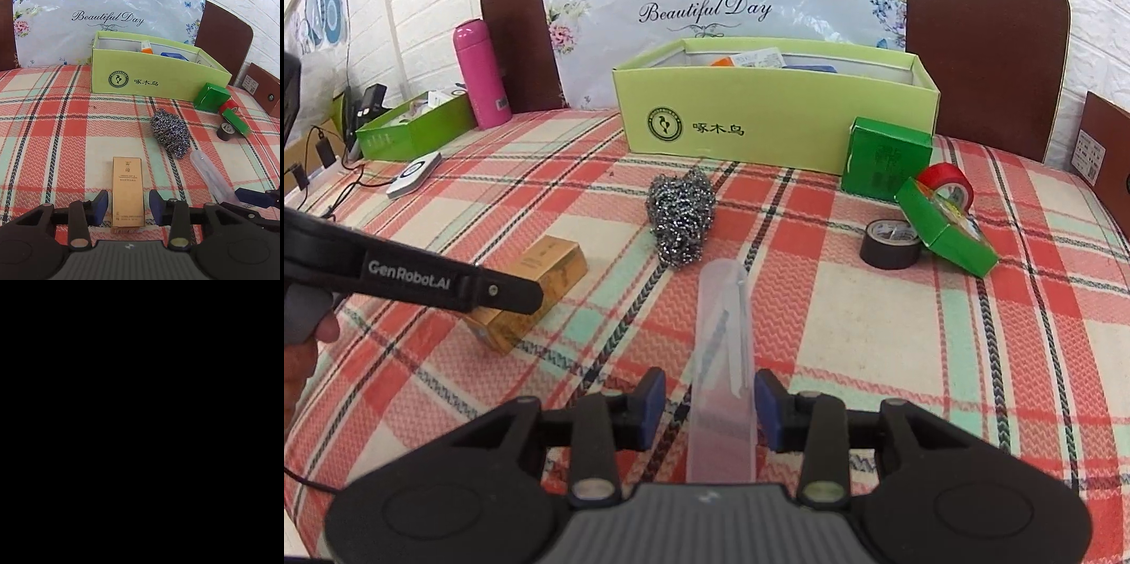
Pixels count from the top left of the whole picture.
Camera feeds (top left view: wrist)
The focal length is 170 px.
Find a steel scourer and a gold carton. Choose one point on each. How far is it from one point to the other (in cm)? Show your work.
Steel scourer: at (170, 132), depth ≈ 21.6 cm
Gold carton: at (128, 191), depth ≈ 15.5 cm
Difference in the image plane ≈ 8.3 cm
Depth difference = 21.6 - 15.5 = 6.1 cm
Total distance = √(difference in the image plane² + depth difference²) = √(8.3² + 6.1²) = 10.3 cm
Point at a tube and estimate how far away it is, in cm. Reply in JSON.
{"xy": [211, 173], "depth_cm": 22.0}
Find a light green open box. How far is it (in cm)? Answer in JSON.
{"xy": [154, 78], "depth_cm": 28.1}
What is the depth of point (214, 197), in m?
0.197
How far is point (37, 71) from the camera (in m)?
0.337
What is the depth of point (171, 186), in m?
0.198
